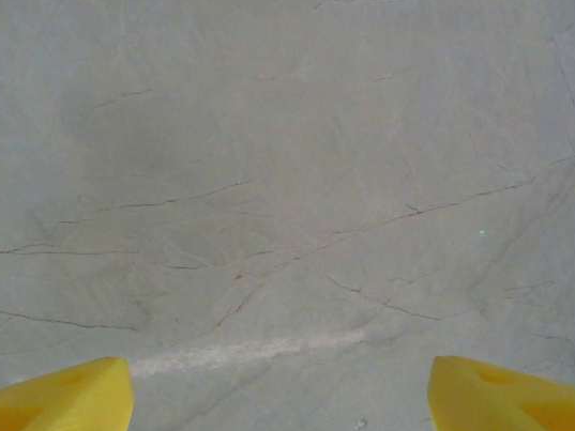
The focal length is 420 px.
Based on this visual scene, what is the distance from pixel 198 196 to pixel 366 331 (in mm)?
88

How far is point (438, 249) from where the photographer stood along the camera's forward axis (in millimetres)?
176

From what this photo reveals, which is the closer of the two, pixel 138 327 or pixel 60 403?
pixel 60 403

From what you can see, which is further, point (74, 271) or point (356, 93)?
point (356, 93)

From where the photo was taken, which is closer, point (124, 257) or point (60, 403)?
point (60, 403)

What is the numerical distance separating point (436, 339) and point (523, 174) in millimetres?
81

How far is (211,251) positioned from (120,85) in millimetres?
59

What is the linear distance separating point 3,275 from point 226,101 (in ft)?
0.281

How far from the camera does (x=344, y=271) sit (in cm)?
16.2

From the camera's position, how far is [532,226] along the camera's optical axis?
0.192 metres

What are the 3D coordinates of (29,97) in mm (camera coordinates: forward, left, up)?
(116, 73, 33)

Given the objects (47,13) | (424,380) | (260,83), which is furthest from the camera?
(424,380)

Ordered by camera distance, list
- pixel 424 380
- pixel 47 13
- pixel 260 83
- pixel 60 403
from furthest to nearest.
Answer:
pixel 424 380, pixel 260 83, pixel 47 13, pixel 60 403

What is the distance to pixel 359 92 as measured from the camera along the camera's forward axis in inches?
5.91

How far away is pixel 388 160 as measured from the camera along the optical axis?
0.159 metres

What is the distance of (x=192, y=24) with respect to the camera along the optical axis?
0.127 m

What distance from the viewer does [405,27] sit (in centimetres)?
15.2

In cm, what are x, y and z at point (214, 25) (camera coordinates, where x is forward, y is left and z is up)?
(12.9, 2.2, 5.9)

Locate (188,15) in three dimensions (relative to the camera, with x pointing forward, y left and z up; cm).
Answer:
(12.6, 3.0, 6.0)

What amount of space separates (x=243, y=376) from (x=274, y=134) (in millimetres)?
90

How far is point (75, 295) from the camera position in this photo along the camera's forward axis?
0.425 feet

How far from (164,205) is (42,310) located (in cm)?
4.9

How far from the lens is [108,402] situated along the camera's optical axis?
0.082 metres
